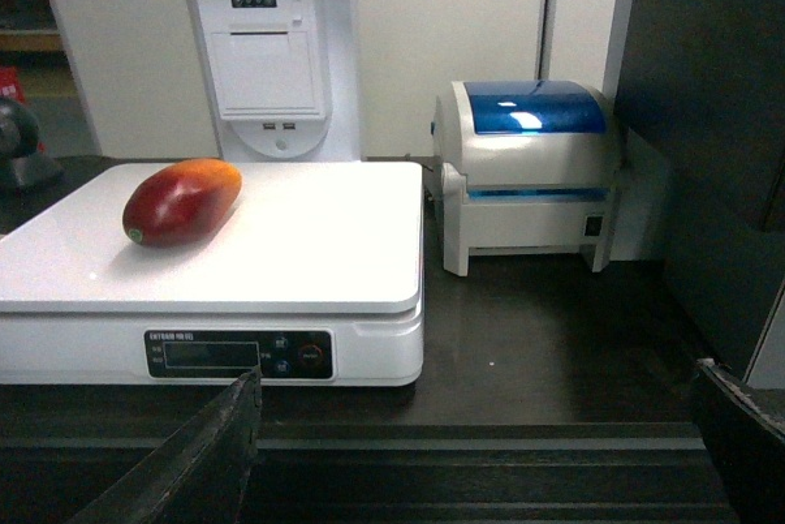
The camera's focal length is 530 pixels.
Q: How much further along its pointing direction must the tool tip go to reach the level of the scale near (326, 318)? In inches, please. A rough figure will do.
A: 9 in or so.
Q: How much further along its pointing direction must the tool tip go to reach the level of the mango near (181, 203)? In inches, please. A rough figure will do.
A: 11 in or so.
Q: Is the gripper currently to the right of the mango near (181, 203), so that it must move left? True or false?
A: true
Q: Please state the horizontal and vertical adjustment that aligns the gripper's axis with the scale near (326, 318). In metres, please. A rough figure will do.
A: To line the gripper up with the scale near (326, 318) in its own frame, it should move 0.08 m left and 0.14 m down.
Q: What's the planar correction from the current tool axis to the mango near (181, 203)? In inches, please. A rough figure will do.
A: It's 8 in left and 3 in down in the gripper's frame.
